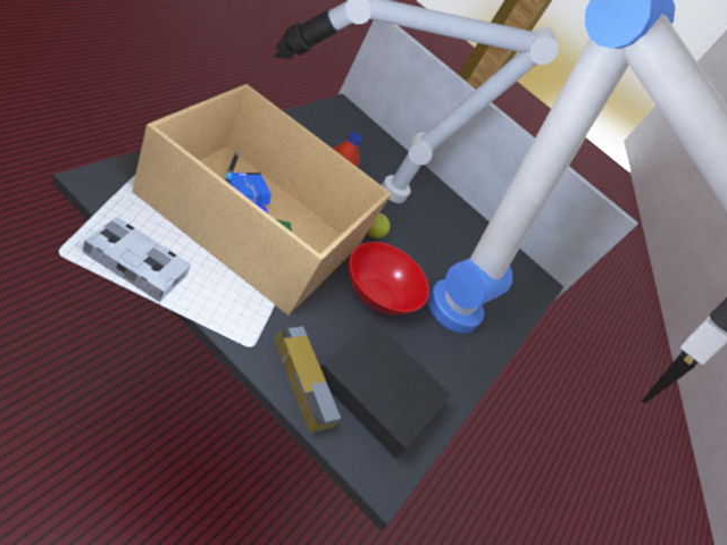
- Between the spot at (x=351, y=149) and the spot at (x=18, y=479), what's closest to the camera?
- the spot at (x=351, y=149)
- Compare the depth of the box at (x=251, y=186) and the spot at (x=94, y=154); which is closer to the camera?
- the box at (x=251, y=186)
- Quick one: the spot at (x=596, y=38) or the bowl at (x=387, y=278), which is farther out from the camera?
- the bowl at (x=387, y=278)
- Farther one, the spot at (x=143, y=253) or the spot at (x=414, y=542)?
- the spot at (x=414, y=542)
- Determine the distance from the box at (x=251, y=186) to the spot at (x=94, y=154).
- about 1.49 m
- Give me the direct distance from the bowl at (x=387, y=278) to the spot at (x=18, y=479).
- about 1.13 m
- How far away from the viewer does the spot at (x=291, y=131) sit?
- about 1.25 m
- For the log: distance between the spot at (x=414, y=542) and the spot at (x=596, y=38)?
- about 1.61 m
